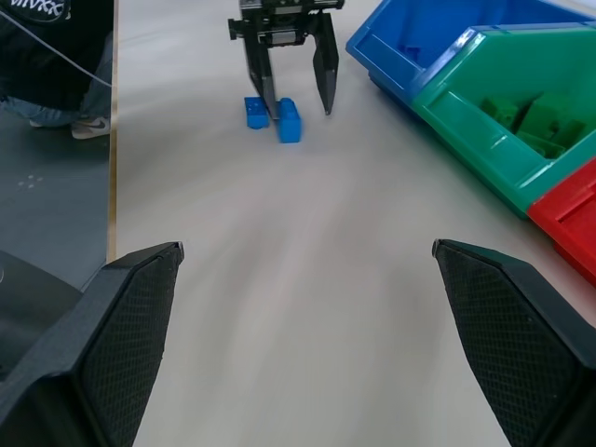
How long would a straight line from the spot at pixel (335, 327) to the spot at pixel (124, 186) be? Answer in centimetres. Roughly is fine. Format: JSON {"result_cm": 15}
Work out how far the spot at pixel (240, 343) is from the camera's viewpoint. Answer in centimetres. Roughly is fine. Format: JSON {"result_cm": 16}
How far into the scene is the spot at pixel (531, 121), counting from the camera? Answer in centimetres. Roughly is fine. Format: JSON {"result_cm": 28}
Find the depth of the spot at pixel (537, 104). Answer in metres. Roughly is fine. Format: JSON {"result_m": 0.28}
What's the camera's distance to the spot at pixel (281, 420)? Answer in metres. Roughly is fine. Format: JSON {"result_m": 0.14}
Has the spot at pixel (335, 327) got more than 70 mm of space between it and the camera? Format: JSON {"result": true}
